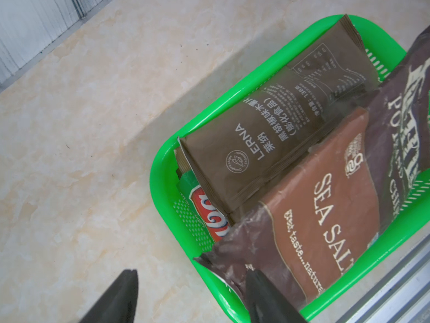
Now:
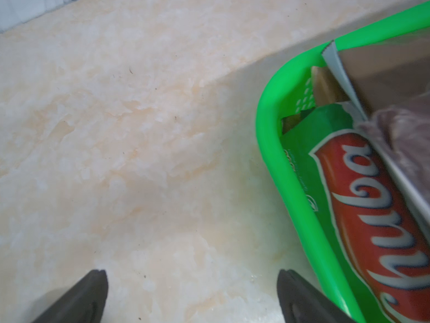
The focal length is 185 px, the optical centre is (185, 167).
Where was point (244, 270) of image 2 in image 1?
[183, 267]
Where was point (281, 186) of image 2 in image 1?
[170, 229]
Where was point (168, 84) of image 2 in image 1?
[100, 150]
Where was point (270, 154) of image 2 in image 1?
[161, 212]
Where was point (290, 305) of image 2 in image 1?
on the gripper
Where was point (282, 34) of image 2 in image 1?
[174, 87]
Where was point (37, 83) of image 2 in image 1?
out of view
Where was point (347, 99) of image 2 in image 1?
[194, 169]
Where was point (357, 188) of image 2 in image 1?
[210, 218]
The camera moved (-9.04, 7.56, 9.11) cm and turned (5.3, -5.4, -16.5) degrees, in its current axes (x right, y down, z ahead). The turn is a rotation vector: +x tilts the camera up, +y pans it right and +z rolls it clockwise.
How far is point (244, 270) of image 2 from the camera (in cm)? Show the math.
Match in image 1: (183, 267)
Lens distortion: small, but non-square pixels can throw off triangulation
Estimated depth: about 21.1 cm
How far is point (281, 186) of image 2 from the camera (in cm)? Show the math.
Match in image 1: (170, 229)
Lens distortion: small, but non-square pixels can throw off triangulation
Estimated depth: about 13.5 cm
